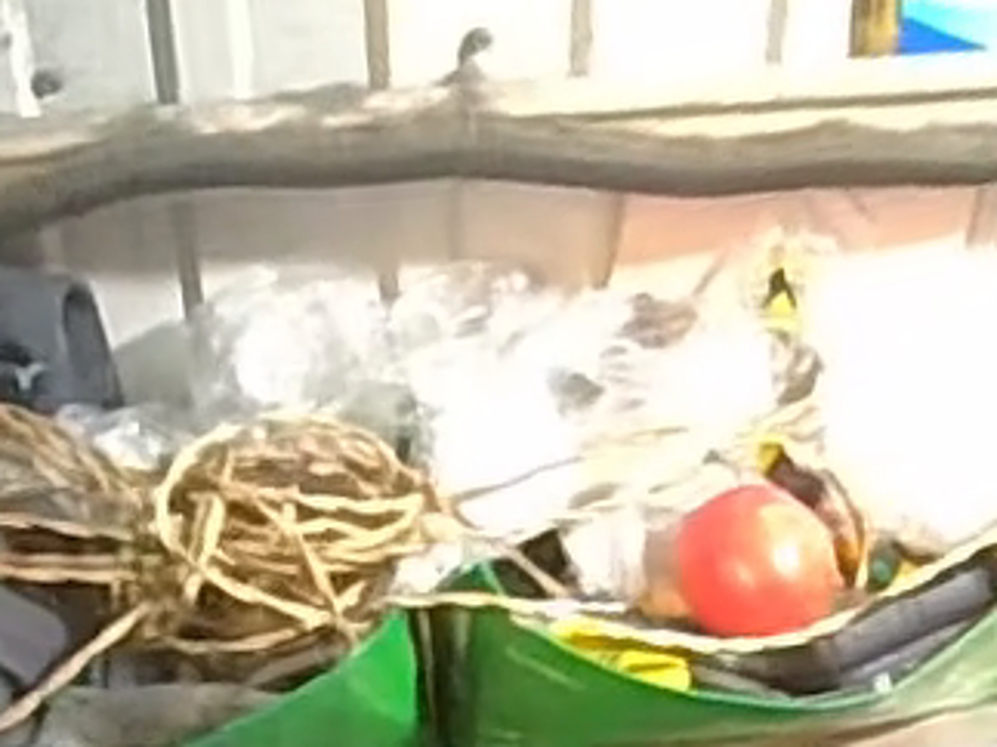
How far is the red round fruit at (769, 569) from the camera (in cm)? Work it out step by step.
Opposite edges: (673, 563), (840, 563)
Physical size ≈ 8.4 cm
Apparent size = 840 − 673 = 167 px
Focal length ≈ 1840 px
Depth = focal length × physical size / apparent size = 1840 × 8.4 / 167 = 92.6 cm
